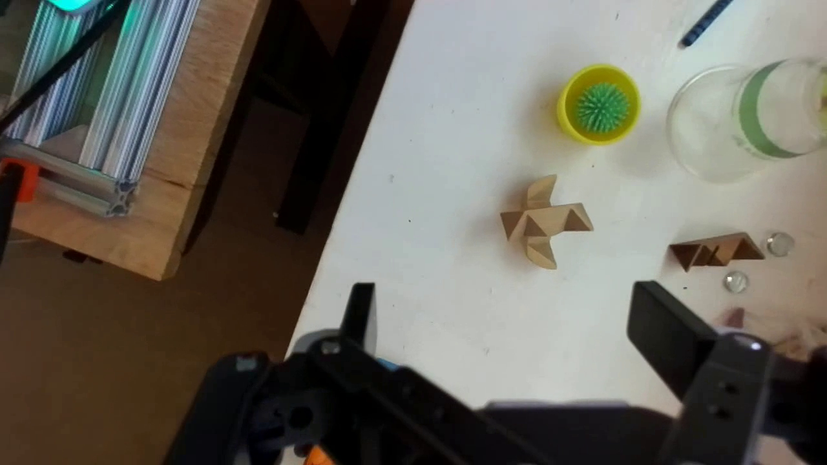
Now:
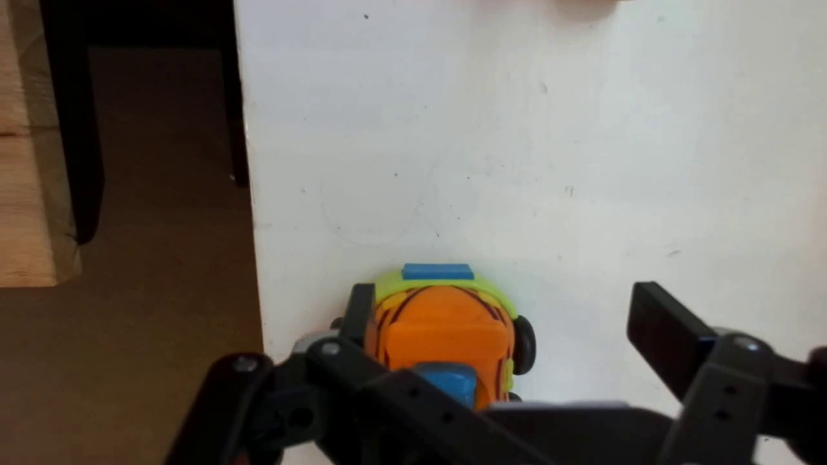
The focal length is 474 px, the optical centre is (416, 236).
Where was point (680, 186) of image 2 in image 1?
[546, 372]
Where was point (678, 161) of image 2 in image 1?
[549, 357]
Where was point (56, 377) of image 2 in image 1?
[57, 320]
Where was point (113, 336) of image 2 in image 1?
[120, 304]
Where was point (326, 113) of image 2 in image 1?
[367, 259]
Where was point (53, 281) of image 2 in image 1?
[159, 278]
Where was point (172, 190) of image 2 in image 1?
[224, 209]
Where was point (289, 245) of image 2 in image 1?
[317, 320]
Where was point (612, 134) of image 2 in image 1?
[516, 328]
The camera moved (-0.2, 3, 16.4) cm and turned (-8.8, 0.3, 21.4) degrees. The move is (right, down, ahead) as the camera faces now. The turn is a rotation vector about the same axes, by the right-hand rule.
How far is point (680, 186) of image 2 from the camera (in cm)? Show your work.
Same point in image 1: (546, 372)
Lens distortion: small
Without the rotation = (546, 372) rotated by (8.8, -0.3, -21.4) degrees = (567, 243)
Parallax in x = 567 − 680 = -113 px
Pixels from centre = 567 − 416 = 151 px
Depth = (focal length × move right − pixels from centre × move ahead) / parallax = (474 × (-0.2) − 151 × 16.4) / (-113) = (-94.8 − 2476.4) / (-113) = -2571.2 / (-113) = 22.8 cm
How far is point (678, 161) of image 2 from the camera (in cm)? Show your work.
Same point in image 1: (549, 357)
Lens distortion: small
Without the rotation = (549, 357) rotated by (8.8, -0.3, -21.4) degrees = (565, 229)
Parallax in x = 565 − 678 = -113 px
Pixels from centre = 565 − 416 = 149 px
Depth = (focal length × move right − pixels from centre × move ahead) / parallax = (474 × (-0.2) − 149 × 16.4) / (-113) = (-94.8 − 2443.6) / (-113) = -2538.4 / (-113) = 22.5 cm
